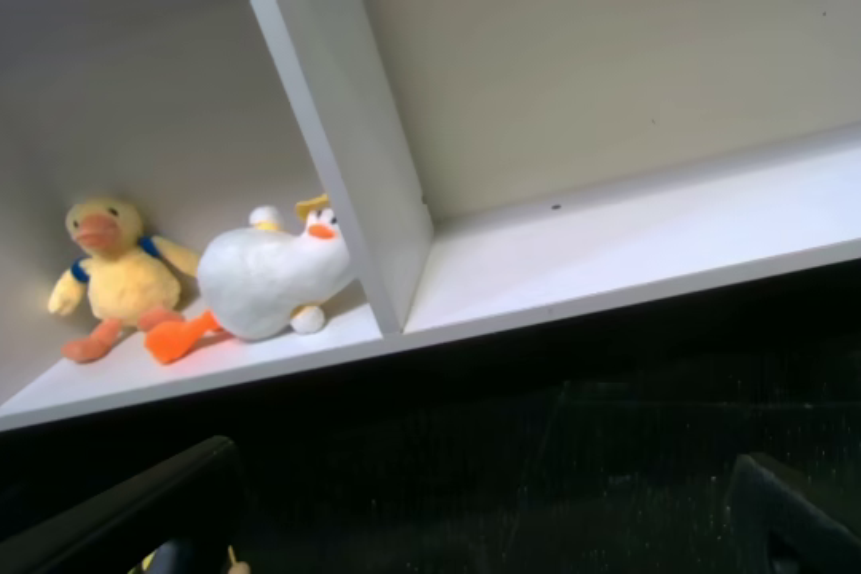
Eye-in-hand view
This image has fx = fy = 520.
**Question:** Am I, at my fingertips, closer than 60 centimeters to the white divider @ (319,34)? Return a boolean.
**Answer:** true

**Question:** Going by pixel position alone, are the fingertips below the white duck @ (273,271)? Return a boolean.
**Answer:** true

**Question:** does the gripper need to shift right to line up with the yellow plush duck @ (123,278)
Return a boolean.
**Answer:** false

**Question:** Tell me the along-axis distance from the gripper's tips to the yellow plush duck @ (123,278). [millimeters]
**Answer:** about 290 millimeters

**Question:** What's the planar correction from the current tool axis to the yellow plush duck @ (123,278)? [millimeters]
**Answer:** 299 millimeters to the left; 112 millimeters down

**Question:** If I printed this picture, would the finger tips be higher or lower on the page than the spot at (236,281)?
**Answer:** lower

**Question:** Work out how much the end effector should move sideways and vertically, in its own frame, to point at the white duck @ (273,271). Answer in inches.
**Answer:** 5.7 inches to the left; 2.9 inches down

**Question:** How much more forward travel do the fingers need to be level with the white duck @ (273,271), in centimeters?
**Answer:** about 22.6 centimeters

